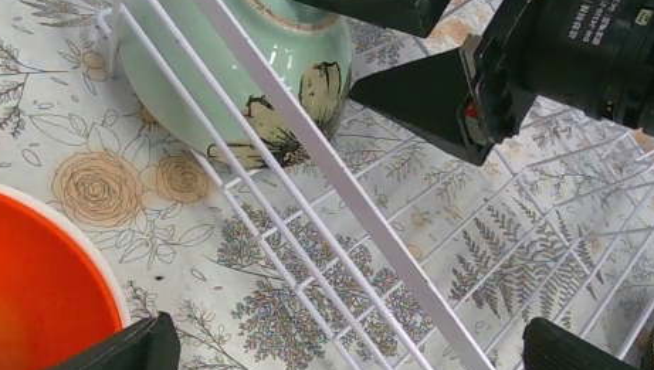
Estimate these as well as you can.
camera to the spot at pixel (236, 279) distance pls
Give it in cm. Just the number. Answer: 29.8
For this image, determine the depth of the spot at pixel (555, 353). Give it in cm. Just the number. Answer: 11.9
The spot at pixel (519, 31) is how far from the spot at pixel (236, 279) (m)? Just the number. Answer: 0.170
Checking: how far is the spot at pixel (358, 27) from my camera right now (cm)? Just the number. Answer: 43.3
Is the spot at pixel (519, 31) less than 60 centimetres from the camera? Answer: Yes.
